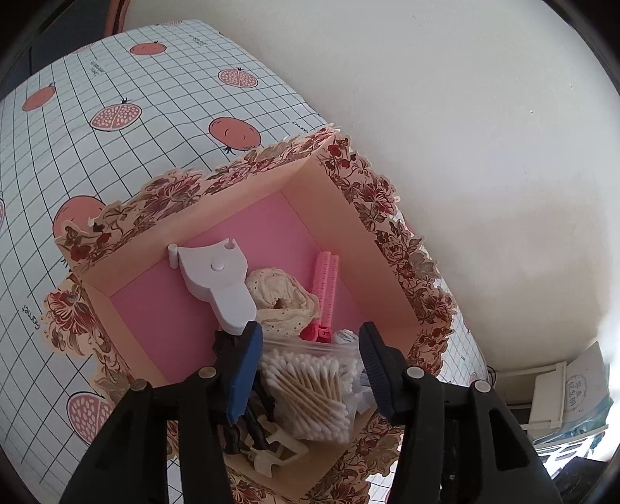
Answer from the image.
Which is at a greater distance from the camera, point column 320, row 250 or point column 358, row 189?
Point column 320, row 250.
camera to point column 383, row 407 distance pls
Answer in m.
0.073 meters.
Please tell me the depth of point column 344, row 154 as seen from the camera. Answer in m.
0.195 meters.
Distance from camera: which is greater, point column 402, row 248 or point column 250, row 165?
Point column 402, row 248.
How far is point column 358, row 189 located from point column 402, row 248? Answer in m.
0.070 meters.
Say the depth of point column 306, row 177. Answer in m.
0.236 meters.
Please give distance of point column 320, row 250 from point column 250, row 165. Answer in m.
0.150 meters.
